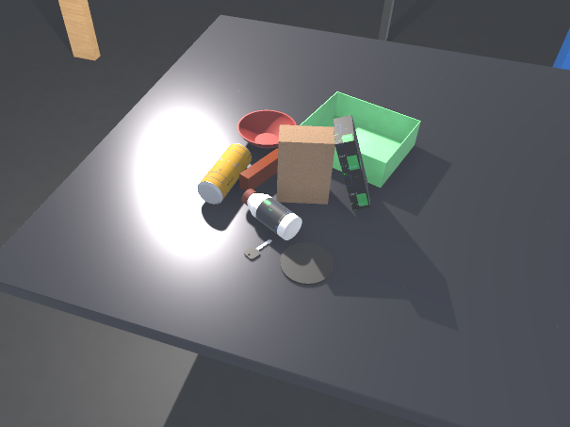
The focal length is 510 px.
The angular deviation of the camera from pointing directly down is 45 deg.
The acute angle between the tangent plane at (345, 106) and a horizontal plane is 90 deg.
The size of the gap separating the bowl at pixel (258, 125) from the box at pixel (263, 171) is 10 millimetres.
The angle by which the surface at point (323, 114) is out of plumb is 0 deg.
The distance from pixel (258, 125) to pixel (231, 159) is 175 millimetres.
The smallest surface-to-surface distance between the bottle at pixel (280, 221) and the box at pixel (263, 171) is 24 millimetres.
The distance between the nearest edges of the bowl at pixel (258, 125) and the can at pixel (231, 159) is 28 millimetres.
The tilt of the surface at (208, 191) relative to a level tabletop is 89 deg.
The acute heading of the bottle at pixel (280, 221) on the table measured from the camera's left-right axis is 45 deg.
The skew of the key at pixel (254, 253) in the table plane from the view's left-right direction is 43 deg.
